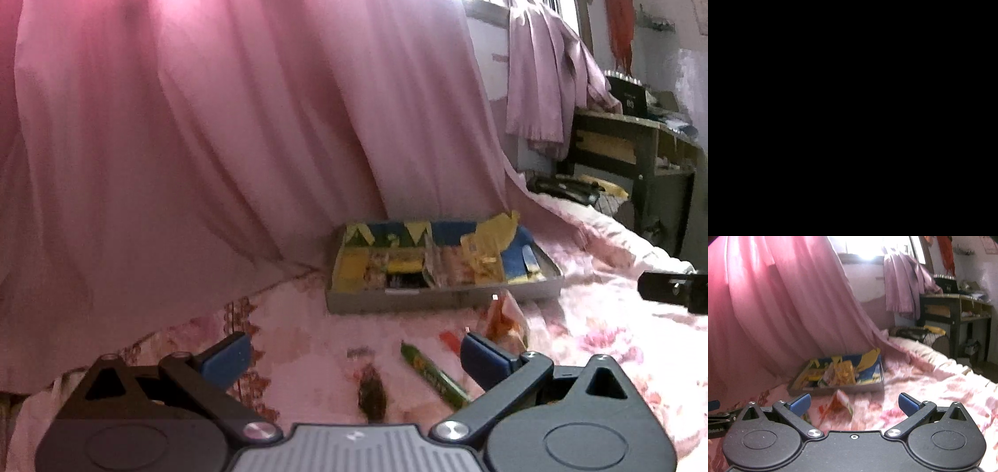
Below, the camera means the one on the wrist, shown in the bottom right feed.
What is the depth value of the orange-red packet at column 841, row 404 (m)? Format: JSON
Answer: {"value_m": 0.369}
Does point column 834, row 391 fall at a range of less than 0.2 m from the camera? Format: JSON
Answer: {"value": false}
What's the depth to point column 858, row 359 (m)? Format: JSON
Answer: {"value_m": 0.642}
Need the farther of point column 807, row 404 and point column 943, row 402 from the camera. Format: JSON
Answer: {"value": "point column 943, row 402"}
In this picture, how far from the camera is point column 874, row 245 (m)? Format: JSON
Answer: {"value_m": 0.696}
Is point column 795, row 425 in front of point column 911, row 466, as seen from the camera? Format: JSON
Answer: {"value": false}
